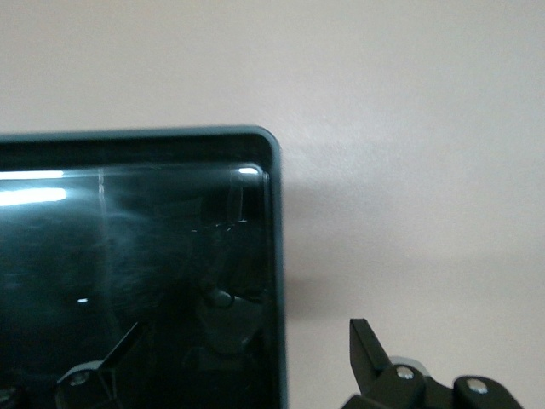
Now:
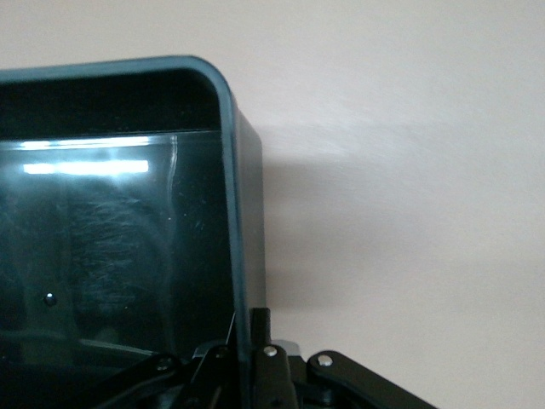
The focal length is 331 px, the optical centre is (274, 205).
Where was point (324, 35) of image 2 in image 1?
[284, 55]
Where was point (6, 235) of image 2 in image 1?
[5, 248]
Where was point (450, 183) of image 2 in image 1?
[405, 178]
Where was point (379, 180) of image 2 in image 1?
[341, 179]
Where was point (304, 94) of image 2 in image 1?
[270, 107]
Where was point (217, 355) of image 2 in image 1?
on the gripper
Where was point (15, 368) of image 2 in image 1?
[15, 373]
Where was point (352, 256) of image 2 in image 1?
[323, 249]
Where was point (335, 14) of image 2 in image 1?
[293, 37]
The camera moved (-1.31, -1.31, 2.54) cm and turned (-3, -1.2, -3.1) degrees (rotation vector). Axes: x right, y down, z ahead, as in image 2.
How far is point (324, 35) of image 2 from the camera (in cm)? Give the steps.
Match in image 1: (284, 55)
Lens distortion: small
Without the rotation = (284, 55) rotated by (3, 1.2, 3.1) degrees = (300, 34)
Disparity in x = 300 − 324 = -24 px
Pixels from centre = 300 − 274 = 26 px
Depth = (focal length × move right − pixels from centre × move ahead) ÷ disparity = (331 × (-1.31) − 26 × 2.54) ÷ (-24) = (-433.61 − 66.04) ÷ (-24) = -499.65 ÷ (-24) = 20.8 cm
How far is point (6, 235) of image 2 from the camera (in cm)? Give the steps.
Match in image 1: (5, 248)
Lens distortion: small
Without the rotation = (5, 248) rotated by (3, 1.2, 3.1) degrees = (16, 216)
Disparity in y = 216 − 235 = -19 px
Pixels from centre = 216 − 205 = 11 px
Depth = (focal length × move down − pixels from centre × move ahead) ÷ disparity = (331 × (-1.31) − 11 × 2.54) ÷ (-19) = (-433.61 − 27.94) ÷ (-19) = -461.55 ÷ (-19) = 24.3 cm
